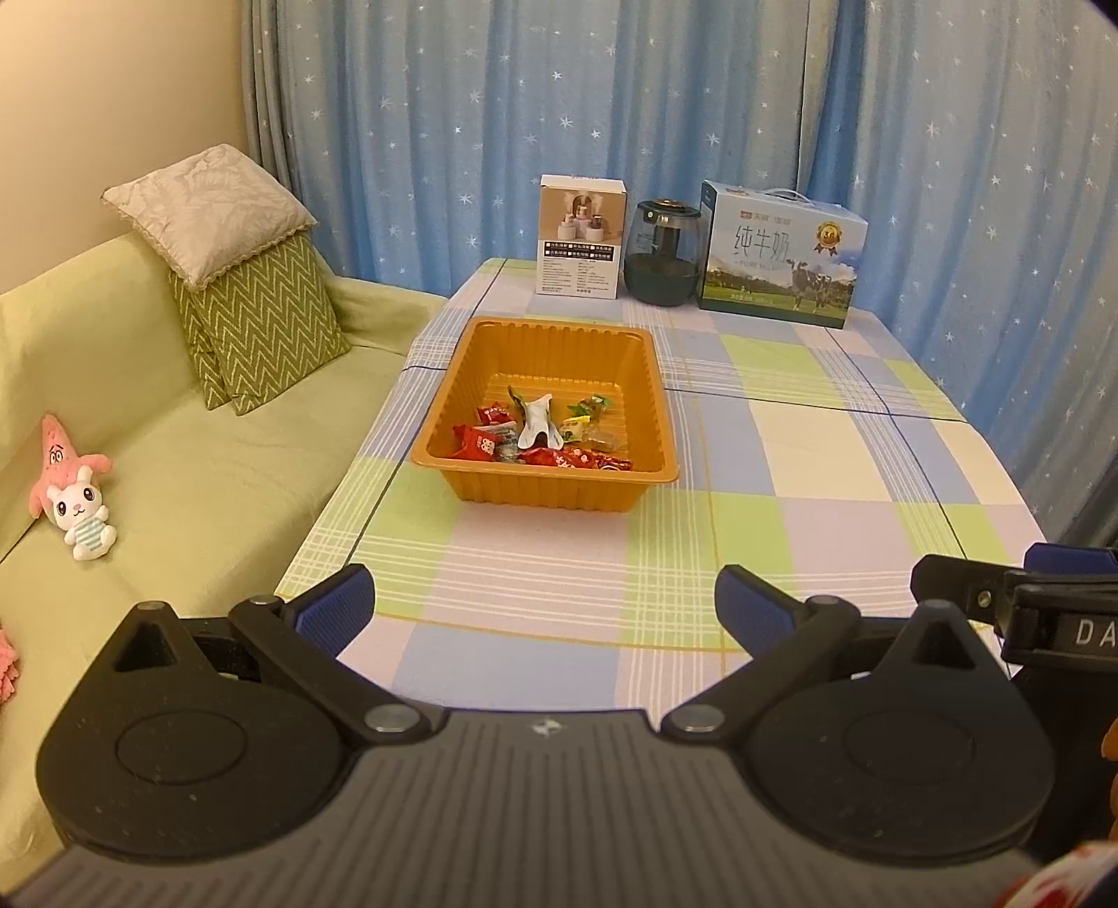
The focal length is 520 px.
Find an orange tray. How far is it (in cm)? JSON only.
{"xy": [568, 360], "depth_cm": 61.0}
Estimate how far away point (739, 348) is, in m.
0.711
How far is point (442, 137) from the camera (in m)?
1.108
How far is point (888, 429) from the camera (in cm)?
56.8
